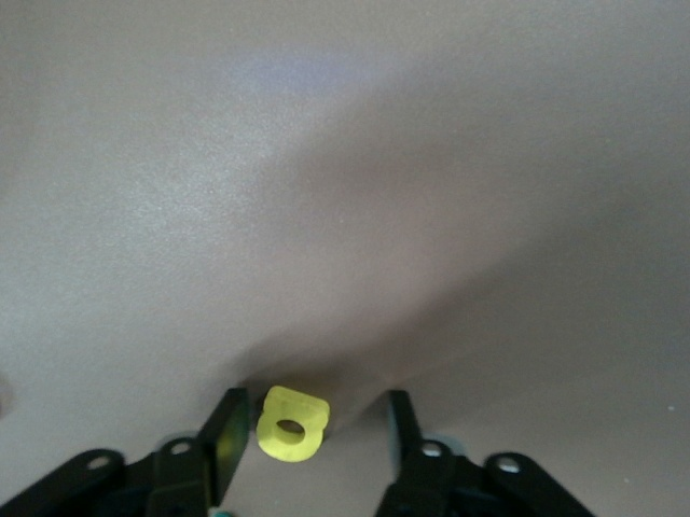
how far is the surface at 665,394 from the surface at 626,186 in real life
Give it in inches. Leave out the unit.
3.1

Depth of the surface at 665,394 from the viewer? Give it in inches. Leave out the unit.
5.9

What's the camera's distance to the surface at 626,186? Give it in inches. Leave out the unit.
5.3

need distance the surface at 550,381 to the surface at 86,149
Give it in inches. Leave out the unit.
7.2

